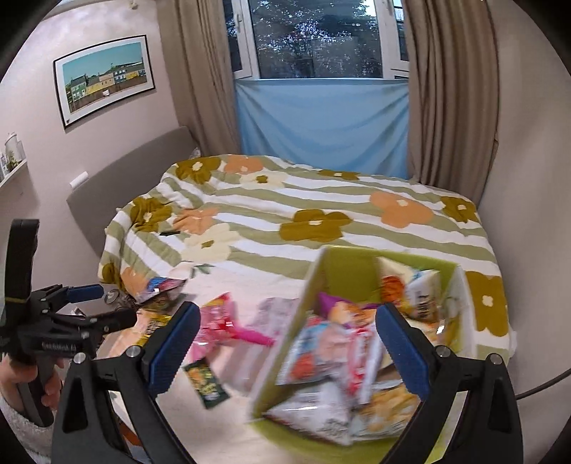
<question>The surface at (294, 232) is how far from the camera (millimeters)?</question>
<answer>865</answer>
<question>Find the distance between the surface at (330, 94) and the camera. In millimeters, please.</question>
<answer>1163</answer>
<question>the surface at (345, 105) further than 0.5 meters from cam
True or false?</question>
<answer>True.</answer>
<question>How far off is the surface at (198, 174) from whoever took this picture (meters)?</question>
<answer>1.236</answer>
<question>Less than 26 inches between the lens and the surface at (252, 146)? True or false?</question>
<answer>False.</answer>
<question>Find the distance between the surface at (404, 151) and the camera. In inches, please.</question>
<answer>47.9</answer>
